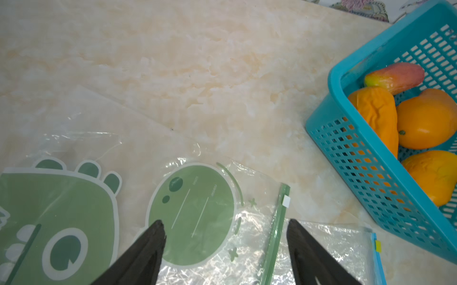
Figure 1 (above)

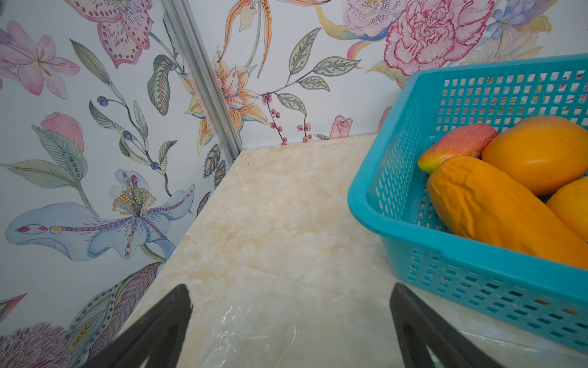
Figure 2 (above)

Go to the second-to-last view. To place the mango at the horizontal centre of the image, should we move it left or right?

left

